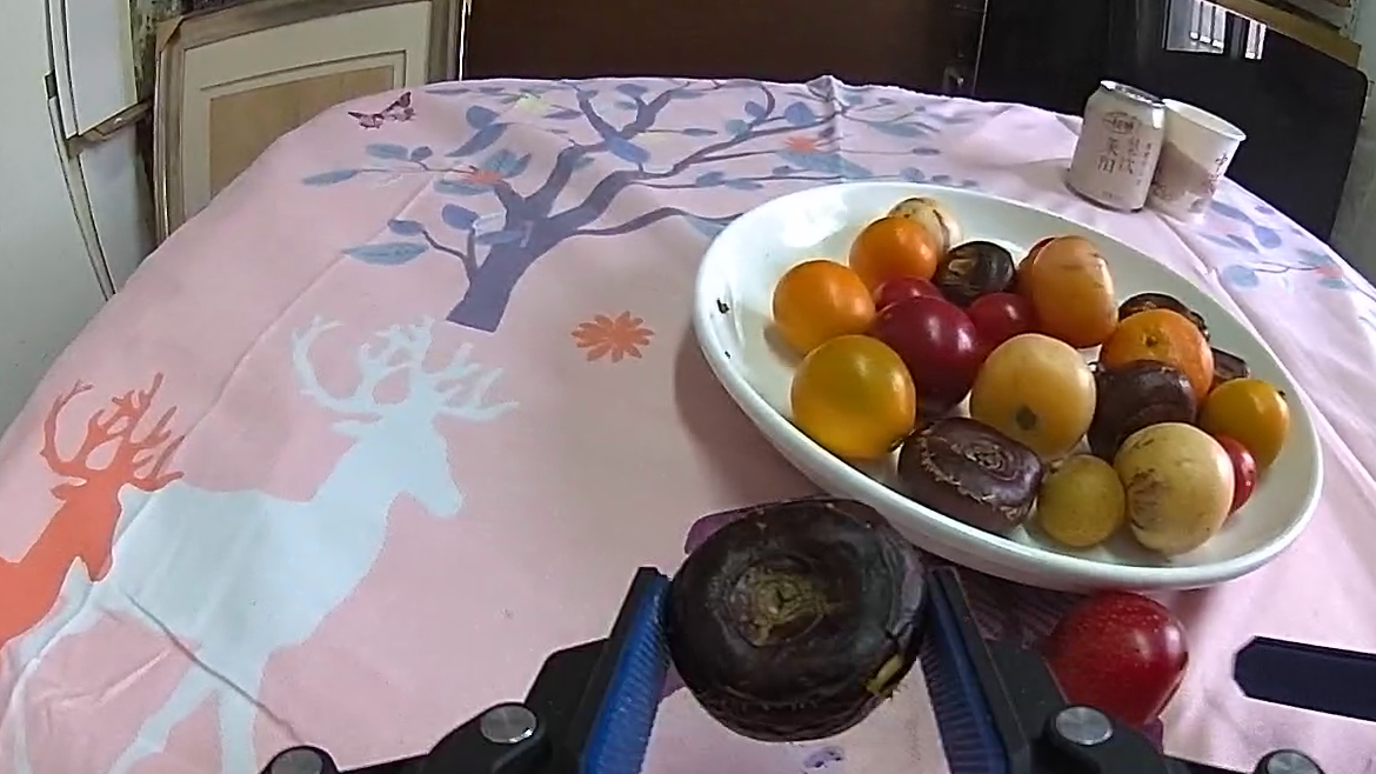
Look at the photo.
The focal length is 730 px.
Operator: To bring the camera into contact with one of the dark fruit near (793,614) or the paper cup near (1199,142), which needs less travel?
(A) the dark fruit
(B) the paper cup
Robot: A
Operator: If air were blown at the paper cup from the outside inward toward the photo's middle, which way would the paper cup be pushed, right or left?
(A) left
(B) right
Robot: A
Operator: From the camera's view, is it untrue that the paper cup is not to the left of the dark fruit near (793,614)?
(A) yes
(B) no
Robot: B
